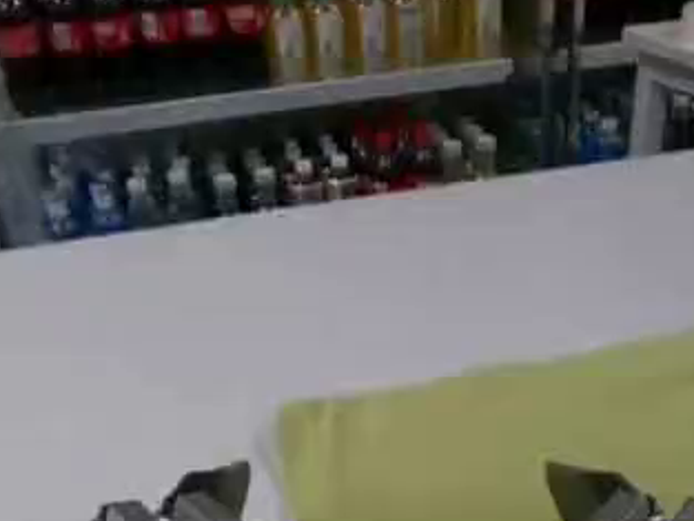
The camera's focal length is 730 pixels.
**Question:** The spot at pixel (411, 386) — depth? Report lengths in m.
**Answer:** 0.380 m.

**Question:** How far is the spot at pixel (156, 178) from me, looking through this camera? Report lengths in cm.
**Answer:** 137.5 cm.

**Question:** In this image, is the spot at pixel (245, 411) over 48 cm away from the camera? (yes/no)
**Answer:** No.

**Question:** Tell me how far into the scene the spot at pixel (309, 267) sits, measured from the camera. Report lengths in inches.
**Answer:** 20.6 in.

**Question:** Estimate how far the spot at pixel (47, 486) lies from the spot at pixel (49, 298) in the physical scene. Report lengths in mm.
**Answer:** 201 mm.

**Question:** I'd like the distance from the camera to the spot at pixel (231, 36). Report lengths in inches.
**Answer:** 49.5 in.

